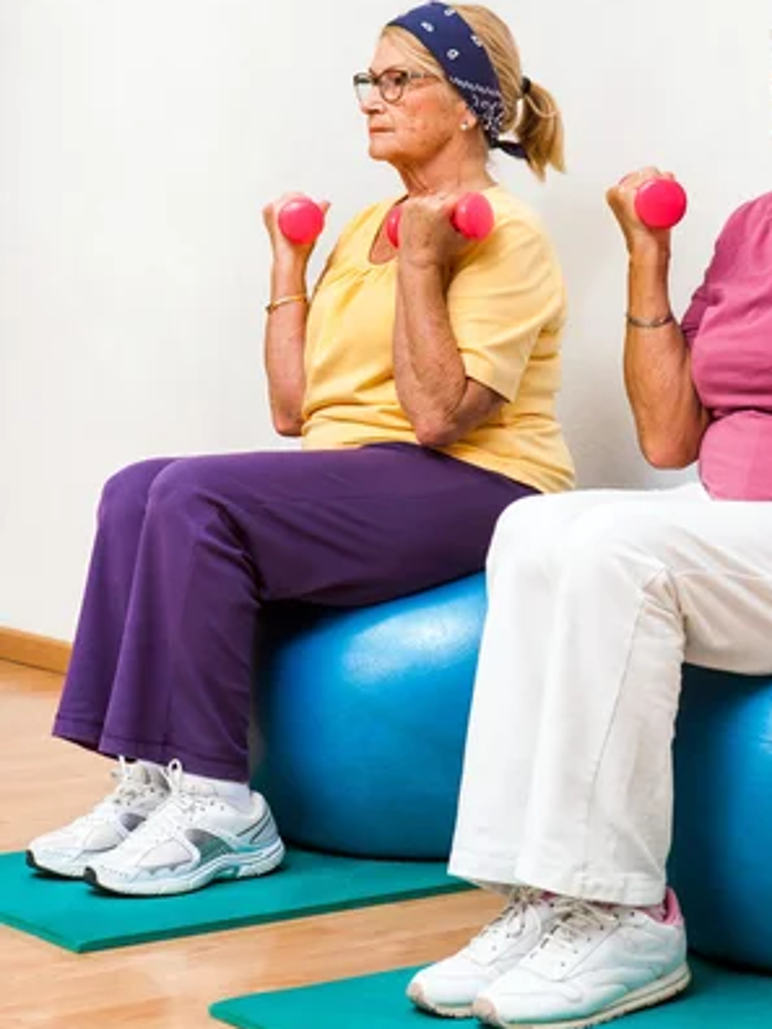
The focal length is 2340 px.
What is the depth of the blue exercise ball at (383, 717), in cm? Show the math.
Opposite edges: (444, 586), (444, 861)
Physical size ~ 34.0 cm
Size in the image = 861 - 586 = 275 px
Depth = focal length * physical size / size in the image = 2340 * 34.0 / 275 = 289.3 cm
